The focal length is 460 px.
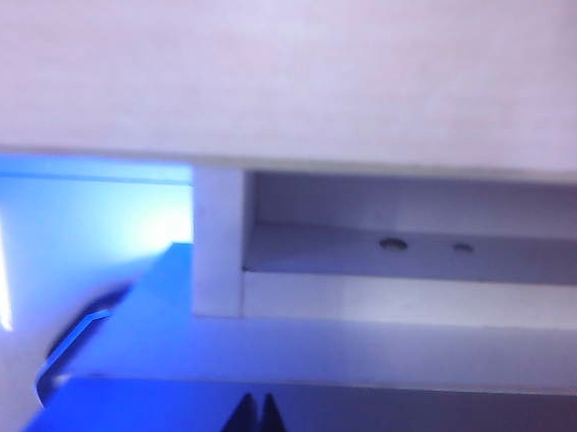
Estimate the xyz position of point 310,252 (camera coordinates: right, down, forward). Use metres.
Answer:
(0.009, 0.015, 0.190)

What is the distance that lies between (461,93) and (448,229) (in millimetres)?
177

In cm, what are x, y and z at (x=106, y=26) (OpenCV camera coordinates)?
(-2.3, -2.4, 5.8)

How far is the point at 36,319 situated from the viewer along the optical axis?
0.684m

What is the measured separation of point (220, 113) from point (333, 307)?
12.5cm

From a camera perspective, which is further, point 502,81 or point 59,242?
point 59,242

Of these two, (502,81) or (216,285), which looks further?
(216,285)

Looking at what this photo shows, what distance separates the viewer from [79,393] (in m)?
0.133

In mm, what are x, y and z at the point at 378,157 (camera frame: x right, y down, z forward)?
(12, -8, 62)

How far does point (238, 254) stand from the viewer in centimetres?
16.8

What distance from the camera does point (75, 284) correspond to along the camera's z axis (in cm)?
66.9

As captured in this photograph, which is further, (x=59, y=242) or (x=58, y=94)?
(x=59, y=242)

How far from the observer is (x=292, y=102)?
6.0cm

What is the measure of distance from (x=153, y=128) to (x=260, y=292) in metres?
0.117

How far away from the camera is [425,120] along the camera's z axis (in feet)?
0.199

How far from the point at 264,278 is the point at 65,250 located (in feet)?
1.881

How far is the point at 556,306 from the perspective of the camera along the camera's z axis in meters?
0.183

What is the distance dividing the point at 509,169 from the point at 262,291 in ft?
0.397

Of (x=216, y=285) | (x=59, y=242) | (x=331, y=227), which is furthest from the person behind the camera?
(x=59, y=242)

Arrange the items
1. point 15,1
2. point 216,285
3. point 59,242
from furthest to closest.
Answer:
point 59,242
point 216,285
point 15,1

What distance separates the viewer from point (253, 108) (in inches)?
2.38

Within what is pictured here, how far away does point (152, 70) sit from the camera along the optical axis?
0.060 m

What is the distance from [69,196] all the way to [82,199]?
1.7 centimetres
